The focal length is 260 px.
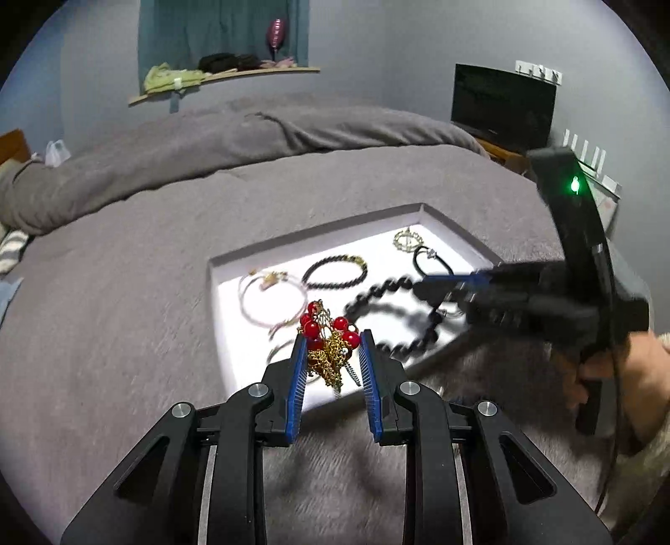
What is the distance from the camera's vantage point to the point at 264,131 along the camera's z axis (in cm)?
58.7

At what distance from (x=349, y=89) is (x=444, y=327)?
2.514m

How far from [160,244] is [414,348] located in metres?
0.383

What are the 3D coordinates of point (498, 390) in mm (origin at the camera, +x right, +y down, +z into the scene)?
(137, 95, 170)

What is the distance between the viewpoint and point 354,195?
1.439 feet

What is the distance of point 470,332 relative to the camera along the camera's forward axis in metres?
0.189

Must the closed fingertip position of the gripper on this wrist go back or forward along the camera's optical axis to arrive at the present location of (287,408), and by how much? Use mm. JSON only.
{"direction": "back", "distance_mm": 58}

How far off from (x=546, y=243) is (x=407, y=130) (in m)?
0.581

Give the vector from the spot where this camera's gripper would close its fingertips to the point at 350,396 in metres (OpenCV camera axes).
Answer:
(0.010, 0.041, 0.022)

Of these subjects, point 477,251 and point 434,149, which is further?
point 434,149

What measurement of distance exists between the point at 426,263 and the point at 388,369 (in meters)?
0.223

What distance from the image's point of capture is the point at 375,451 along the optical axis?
5.84 inches

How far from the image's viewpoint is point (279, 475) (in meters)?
0.135

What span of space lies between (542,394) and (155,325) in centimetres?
38.8

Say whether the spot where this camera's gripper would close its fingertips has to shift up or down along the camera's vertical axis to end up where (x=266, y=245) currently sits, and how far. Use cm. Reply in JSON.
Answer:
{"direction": "up", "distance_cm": 7.0}

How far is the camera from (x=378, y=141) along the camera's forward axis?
27.39 inches

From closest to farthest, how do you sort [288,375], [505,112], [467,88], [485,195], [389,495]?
[288,375] < [389,495] < [485,195] < [505,112] < [467,88]

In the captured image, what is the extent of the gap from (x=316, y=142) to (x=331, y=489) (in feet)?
2.325

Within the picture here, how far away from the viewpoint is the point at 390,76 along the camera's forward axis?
189.0cm

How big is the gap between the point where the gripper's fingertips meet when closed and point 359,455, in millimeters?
91

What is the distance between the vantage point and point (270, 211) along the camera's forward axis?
15.66 inches

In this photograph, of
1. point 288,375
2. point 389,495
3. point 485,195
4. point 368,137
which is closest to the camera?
point 288,375

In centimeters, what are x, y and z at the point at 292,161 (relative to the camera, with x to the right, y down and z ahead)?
(-10.6, -28.8, 59.1)

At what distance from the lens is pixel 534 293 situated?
4.54 inches

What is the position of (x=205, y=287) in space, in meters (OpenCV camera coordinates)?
(-0.124, 0.010, 0.225)

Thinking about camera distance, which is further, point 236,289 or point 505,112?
point 505,112

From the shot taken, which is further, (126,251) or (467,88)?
(467,88)
